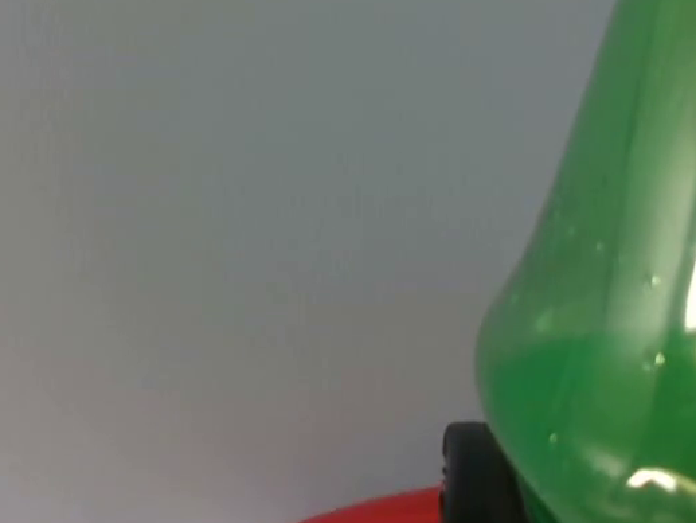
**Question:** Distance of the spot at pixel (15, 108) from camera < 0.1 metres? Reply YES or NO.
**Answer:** NO

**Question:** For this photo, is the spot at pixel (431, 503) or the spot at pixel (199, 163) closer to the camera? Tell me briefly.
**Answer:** Should be the spot at pixel (199, 163).

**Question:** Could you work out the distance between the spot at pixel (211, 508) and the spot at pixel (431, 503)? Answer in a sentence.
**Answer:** I get 0.077 metres.

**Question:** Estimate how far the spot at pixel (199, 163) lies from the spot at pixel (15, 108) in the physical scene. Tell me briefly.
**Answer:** Estimated: 0.051 metres.

